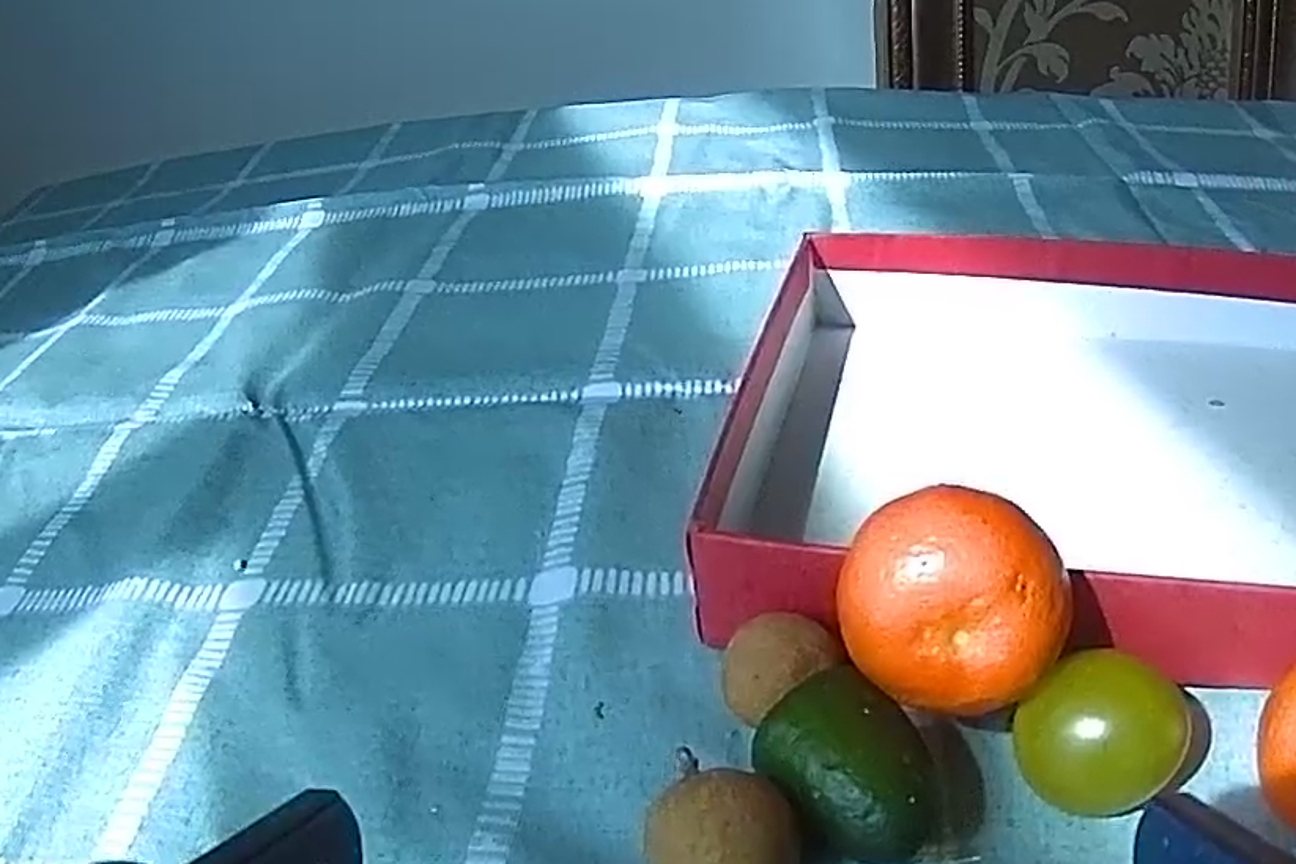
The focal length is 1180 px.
Does a tool sliding straight from the green tomato seen at (x=1099, y=737) to the dark green oval fruit seen at (x=838, y=743) move toward the image's right edge?
no
If you covered the right half of this photo with your hand, would most of the large orange seen at (x=951, y=594) still be visible?
no
A tight bounding box around the green tomato seen at (x=1099, y=737) must grow to also include the dark green oval fruit seen at (x=838, y=743). Which side edge has to be pushed outward, the left or right one?
left
Counting pixel columns from the left edge, does the large orange seen at (x=951, y=594) come after the middle column?
yes
